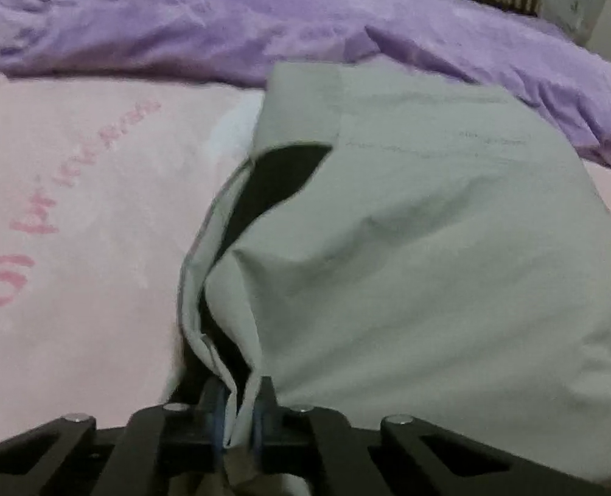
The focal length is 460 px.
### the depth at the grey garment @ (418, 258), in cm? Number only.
18.5

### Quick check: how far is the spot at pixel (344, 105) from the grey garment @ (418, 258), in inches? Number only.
5.6

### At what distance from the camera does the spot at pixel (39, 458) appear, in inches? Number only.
2.8

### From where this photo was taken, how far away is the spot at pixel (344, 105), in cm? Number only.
28.6

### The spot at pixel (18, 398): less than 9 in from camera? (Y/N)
Y

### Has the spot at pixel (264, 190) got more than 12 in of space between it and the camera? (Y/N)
N

